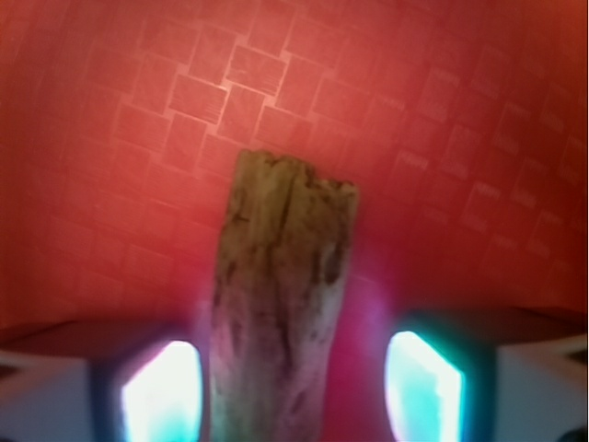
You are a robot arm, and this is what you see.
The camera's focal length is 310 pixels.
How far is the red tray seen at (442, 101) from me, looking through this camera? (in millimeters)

That's 66 millimeters.

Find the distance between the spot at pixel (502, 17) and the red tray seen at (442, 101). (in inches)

1.0 inches

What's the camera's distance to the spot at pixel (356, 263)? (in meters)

I'd estimate 0.072 meters.

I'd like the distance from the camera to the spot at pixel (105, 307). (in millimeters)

Approximately 73 millimeters.

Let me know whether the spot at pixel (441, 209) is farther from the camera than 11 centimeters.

No.

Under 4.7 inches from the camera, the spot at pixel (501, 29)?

Yes.

